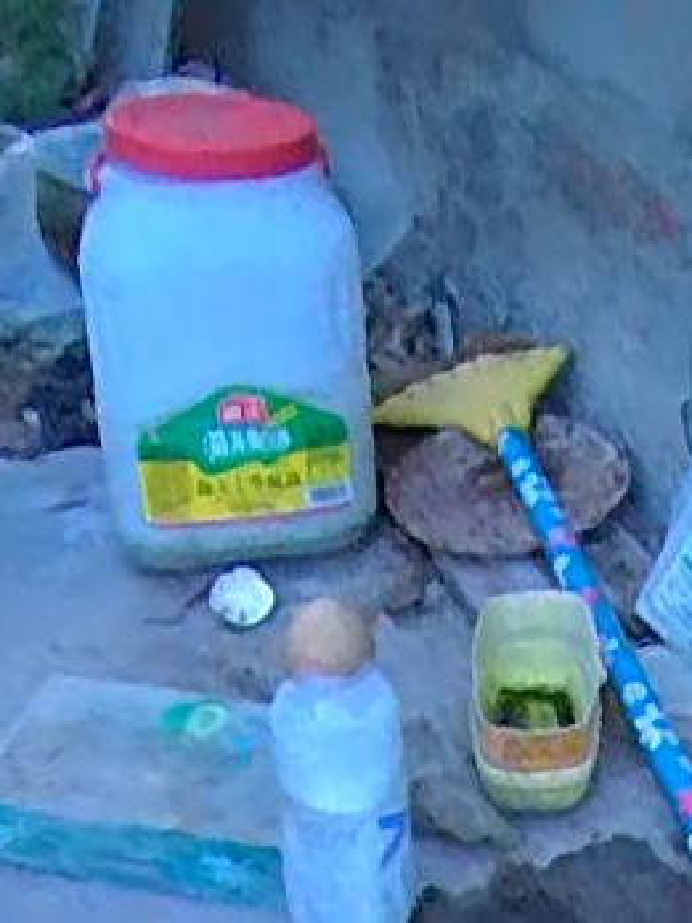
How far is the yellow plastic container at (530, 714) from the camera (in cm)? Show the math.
Endpoints: (540, 589), (540, 812)
Real size ≈ 13.6 cm
Apparent size = 812 - 589 = 223 px
Focal length ≈ 1500 px
Distance from the camera = focal length * real size / apparent size = 1500 * 13.6 / 223 = 91.5 cm
